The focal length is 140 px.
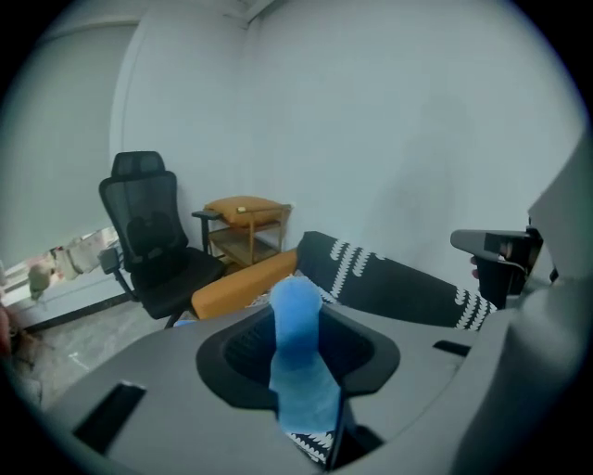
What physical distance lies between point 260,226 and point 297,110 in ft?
2.51

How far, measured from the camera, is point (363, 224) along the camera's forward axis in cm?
63.3

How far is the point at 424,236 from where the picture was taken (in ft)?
1.49

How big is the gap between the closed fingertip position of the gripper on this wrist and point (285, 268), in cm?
64.5

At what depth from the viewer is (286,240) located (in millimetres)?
1047

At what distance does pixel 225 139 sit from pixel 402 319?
1781mm

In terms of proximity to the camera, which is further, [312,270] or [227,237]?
[227,237]

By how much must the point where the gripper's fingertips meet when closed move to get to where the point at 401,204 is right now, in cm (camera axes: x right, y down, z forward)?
(43.1, -18.0, 38.6)

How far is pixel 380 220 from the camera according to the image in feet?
1.88

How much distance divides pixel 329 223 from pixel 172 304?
2.963 feet

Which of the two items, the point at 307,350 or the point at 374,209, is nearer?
the point at 307,350

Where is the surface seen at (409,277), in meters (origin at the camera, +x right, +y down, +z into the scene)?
(0.477, 0.181, 0.484)

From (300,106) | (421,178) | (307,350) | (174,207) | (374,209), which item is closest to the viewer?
(307,350)

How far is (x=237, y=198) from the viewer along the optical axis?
0.99m

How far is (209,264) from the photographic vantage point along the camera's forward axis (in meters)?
0.78

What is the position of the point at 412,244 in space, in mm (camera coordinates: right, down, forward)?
(495, 40, 494)

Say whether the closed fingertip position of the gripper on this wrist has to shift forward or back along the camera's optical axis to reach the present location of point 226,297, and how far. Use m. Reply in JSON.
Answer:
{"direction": "forward", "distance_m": 0.400}

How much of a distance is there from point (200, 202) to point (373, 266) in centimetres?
138.9

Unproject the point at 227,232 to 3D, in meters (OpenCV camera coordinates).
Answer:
(-0.652, -0.026, 1.261)

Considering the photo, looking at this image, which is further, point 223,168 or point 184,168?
point 223,168

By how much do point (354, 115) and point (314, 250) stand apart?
723 mm

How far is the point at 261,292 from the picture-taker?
25.47 inches

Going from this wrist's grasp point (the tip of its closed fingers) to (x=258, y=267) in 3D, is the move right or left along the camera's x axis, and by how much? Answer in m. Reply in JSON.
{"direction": "left", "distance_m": 0.191}

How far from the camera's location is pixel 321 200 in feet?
2.51

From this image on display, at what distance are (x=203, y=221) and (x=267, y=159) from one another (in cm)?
64.9

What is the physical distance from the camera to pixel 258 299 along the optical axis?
24.95 inches

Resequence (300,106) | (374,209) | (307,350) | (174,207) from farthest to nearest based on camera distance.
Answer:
(174,207)
(300,106)
(374,209)
(307,350)
